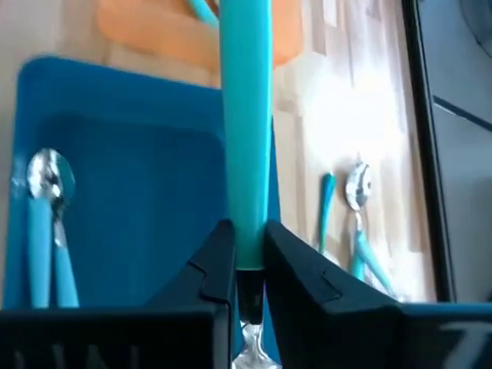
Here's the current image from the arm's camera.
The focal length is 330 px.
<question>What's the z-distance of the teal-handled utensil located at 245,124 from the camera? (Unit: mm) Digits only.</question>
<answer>103</answer>
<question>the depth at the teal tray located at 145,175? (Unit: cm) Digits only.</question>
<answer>28.2</answer>
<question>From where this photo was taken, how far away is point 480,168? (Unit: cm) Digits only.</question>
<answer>249.0</answer>
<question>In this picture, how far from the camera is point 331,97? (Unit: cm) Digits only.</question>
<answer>43.2</answer>
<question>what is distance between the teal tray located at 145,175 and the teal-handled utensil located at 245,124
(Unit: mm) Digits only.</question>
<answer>199</answer>
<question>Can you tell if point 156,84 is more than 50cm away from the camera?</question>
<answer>no</answer>
